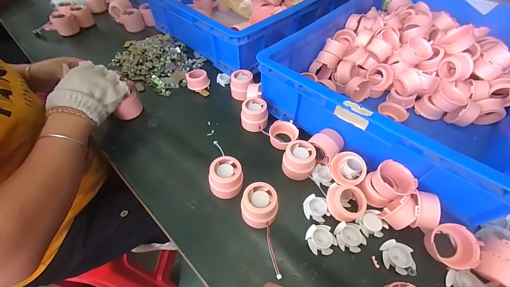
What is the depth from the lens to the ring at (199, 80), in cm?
52.4
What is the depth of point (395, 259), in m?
0.292
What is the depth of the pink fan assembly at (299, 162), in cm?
37.9
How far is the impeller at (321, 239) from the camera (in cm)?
31.5
